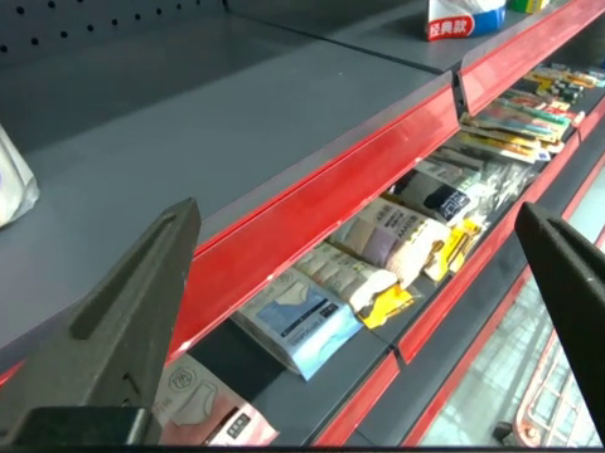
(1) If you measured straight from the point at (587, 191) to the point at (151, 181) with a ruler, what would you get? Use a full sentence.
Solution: The vector from the point at (587, 191) to the point at (151, 181) has a length of 188.1 centimetres.
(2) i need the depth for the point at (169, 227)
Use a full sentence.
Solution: Along the camera's viewing axis, the point at (169, 227) is 12.1 centimetres out.
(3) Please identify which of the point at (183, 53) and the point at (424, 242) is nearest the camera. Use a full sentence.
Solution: For the point at (183, 53) versus the point at (424, 242), closer to the camera is the point at (183, 53).
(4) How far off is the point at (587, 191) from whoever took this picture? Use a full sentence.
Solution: The z-distance from the camera to the point at (587, 191) is 162.7 centimetres.
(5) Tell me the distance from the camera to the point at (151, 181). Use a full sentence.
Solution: Relative to the camera, the point at (151, 181) sits at a depth of 25.1 centimetres.
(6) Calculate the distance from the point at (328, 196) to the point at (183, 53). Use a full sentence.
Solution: The distance separating the point at (328, 196) and the point at (183, 53) is roughly 25.3 centimetres.
